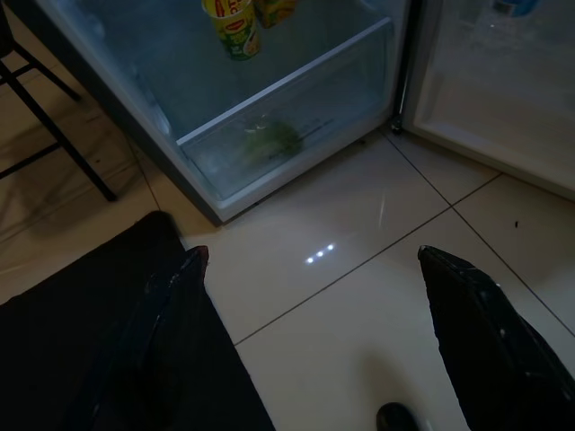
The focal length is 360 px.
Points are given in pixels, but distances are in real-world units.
Q: Length of the straight line joining point (415, 84) and point (55, 206)?
A: 0.852 m
Q: How far does point (72, 103) lie from the point of view of this shot?
A: 1.004 m
Q: Would you say point (15, 280) is behind point (359, 250), depth-wise, from the camera's view? Reply YES or NO.
A: YES
Q: From the camera, how far is point (480, 273)?
A: 0.083 m
Q: Say the depth of point (415, 84).
A: 0.575 m
Q: Depth to point (55, 206), please.
A: 0.870 m
Q: So how far away from us is point (261, 333) in this picture?
A: 0.642 m
